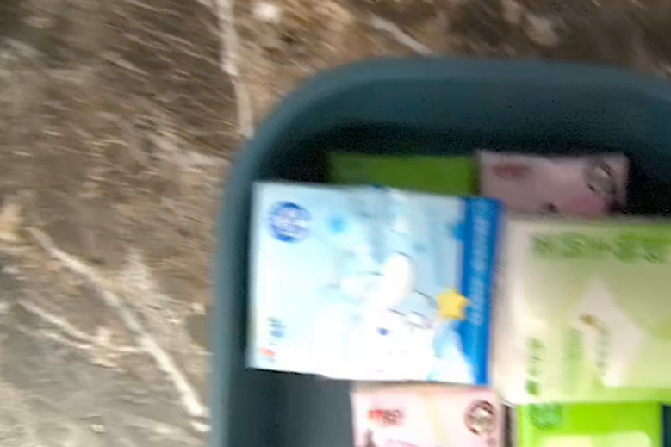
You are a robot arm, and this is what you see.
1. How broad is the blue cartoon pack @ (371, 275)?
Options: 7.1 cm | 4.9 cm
7.1 cm
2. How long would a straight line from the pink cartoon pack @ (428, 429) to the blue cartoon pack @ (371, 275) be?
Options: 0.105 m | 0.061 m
0.061 m
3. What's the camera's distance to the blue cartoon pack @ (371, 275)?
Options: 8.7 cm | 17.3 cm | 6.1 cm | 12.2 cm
17.3 cm
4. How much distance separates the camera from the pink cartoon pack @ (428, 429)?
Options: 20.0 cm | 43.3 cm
20.0 cm
